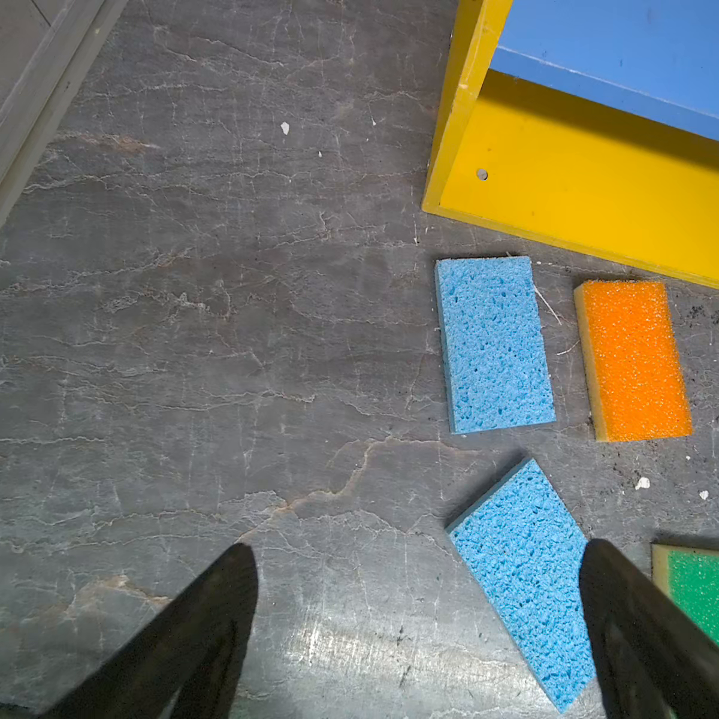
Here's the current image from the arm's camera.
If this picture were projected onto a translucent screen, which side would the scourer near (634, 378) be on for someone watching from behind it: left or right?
Left.
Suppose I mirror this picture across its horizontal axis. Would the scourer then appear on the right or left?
Right.
